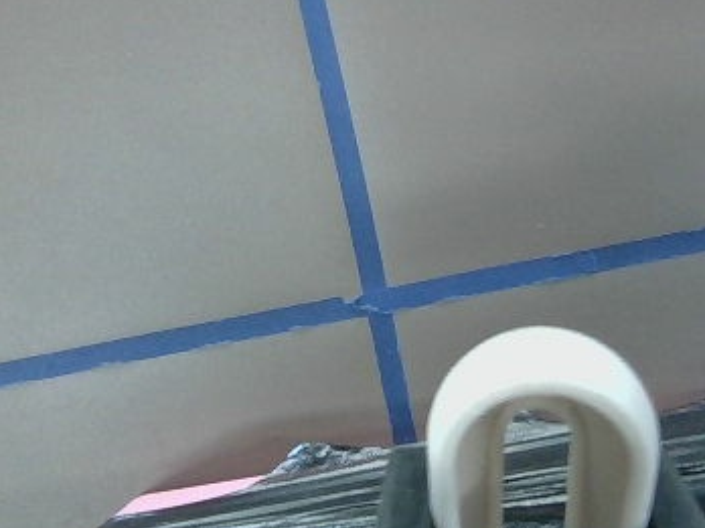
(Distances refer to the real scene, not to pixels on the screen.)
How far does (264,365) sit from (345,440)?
0.135 feet

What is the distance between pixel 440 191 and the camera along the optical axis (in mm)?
342

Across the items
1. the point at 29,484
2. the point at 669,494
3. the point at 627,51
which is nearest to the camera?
the point at 669,494

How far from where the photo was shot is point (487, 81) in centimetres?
33.8

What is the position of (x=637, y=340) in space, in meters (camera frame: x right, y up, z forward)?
(0.107, -0.029, 0.344)

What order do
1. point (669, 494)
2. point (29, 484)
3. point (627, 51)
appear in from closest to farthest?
point (669, 494)
point (627, 51)
point (29, 484)

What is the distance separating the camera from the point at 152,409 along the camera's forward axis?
354 mm

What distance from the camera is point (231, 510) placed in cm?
30.6

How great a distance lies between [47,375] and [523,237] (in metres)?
0.18

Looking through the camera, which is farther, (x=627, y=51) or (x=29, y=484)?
(x=29, y=484)

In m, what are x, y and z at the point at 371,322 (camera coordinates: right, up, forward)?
(0.007, -0.022, 0.348)

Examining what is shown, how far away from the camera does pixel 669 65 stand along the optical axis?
1.098 feet

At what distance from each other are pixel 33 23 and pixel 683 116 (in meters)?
0.23

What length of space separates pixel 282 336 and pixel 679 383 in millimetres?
151

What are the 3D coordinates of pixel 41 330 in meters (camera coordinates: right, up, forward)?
(-0.112, -0.024, 0.353)

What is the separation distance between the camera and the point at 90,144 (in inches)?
13.64

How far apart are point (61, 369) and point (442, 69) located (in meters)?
0.18

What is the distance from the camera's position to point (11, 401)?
1.167ft

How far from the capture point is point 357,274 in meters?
0.35

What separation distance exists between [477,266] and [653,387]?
3.23 inches

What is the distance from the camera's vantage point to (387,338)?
34.8cm

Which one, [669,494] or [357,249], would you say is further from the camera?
[357,249]
